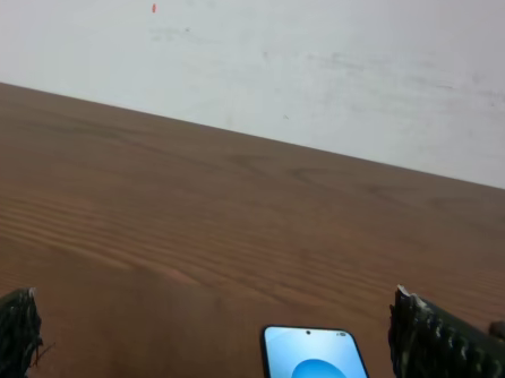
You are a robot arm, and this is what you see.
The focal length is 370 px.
Operator: If you want to line up with the phone, is it a left or a right move?
Robot: It's right for the phone.
Operator: How deep is the phone relative to the fingertips, in the gripper's pointing direction (millimeters)?
Robot: Around 116 mm to go.
Operator: Which way, up or down in the wrist camera picture, should the jaws move so they point straight at the phone?
Robot: Should be down.
